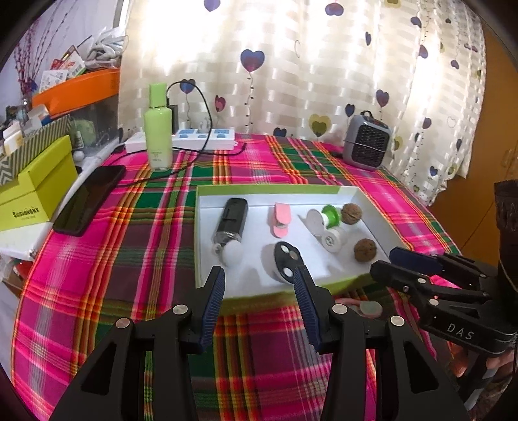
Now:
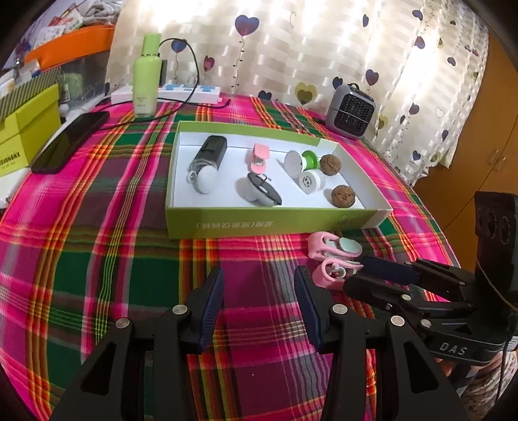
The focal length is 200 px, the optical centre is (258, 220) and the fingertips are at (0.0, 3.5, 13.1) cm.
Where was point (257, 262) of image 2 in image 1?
[283, 333]
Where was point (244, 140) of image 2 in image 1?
[265, 198]
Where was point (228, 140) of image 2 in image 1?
[248, 200]
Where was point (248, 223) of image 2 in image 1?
[274, 301]
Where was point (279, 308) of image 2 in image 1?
[304, 371]
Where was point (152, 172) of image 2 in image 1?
[176, 242]
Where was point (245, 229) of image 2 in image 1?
[272, 305]
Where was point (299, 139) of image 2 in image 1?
[318, 189]
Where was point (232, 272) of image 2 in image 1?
[262, 343]
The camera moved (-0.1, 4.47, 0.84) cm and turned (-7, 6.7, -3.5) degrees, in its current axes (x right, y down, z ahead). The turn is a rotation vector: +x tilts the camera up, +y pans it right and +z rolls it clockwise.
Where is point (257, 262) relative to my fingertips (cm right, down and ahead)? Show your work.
In image 1: (283, 333)
Lens distortion: too large to triangulate
Depth ≈ 15.4 cm
Right of the camera = (x - centre x) · depth / focal length = (257 - 258) · 15.4 / 200 = -0.1 cm
Down from the camera = (y - centre y) · depth / focal length = (262 - 220) · 15.4 / 200 = 3.2 cm
From the fingertips = (right, down, depth) - fingertips = (-0.1, 3.2, 15.4) - (0.0, 3.5, 13.1) = (-0.1, -0.3, 2.3) cm
Would closing now pinch that exact spot? no
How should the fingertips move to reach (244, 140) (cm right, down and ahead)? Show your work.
In image 1: (265, 198)
Lens distortion: too large to triangulate
Depth ≈ 24.9 cm
Right of the camera ≈ -1.8 cm
Down from the camera ≈ -10.6 cm
From the fingertips = (right, down, depth) - fingertips = (-1.8, -10.6, 24.9) - (0.0, 3.5, 13.1) = (-1.8, -14.1, 11.8) cm
Would closing now pinch that exact spot? no
